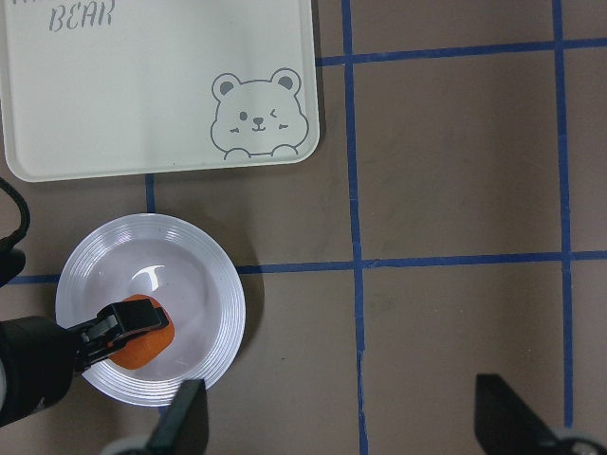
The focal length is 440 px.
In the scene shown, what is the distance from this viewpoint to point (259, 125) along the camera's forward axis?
0.512 meters

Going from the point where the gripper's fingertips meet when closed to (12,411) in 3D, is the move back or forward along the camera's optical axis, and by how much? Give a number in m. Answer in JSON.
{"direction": "forward", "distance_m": 0.148}

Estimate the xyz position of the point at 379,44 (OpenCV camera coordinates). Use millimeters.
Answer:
(86, -211, 502)

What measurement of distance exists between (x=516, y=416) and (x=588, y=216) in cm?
46.9

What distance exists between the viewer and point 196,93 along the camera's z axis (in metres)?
0.514

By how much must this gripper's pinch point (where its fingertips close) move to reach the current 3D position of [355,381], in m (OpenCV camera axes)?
(0.048, 0.124, 0.363)

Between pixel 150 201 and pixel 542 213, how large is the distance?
456 mm

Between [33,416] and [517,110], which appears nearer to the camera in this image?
[517,110]

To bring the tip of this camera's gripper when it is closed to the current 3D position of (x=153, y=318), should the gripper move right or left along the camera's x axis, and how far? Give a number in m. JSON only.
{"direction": "left", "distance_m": 0.155}

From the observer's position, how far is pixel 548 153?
1.633 feet

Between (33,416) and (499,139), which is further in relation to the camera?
(33,416)

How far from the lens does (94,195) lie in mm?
529

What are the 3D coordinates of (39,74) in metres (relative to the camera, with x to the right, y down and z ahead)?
(-0.317, -0.185, 0.524)

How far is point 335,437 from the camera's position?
52.8cm

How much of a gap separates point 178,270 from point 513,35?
0.467 metres

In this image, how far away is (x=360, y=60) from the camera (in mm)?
504

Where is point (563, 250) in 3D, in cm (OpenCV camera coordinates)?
(29.6, 2.5, 50.3)

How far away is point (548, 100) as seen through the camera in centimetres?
49.5

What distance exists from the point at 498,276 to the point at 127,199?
445 mm

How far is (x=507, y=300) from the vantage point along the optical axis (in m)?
0.509

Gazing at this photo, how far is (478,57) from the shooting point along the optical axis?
49.7 centimetres

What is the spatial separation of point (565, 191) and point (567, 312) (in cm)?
14.0

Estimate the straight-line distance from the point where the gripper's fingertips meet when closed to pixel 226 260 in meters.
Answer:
0.348

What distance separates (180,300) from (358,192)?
0.804 feet

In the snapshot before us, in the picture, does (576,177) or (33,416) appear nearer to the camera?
(576,177)
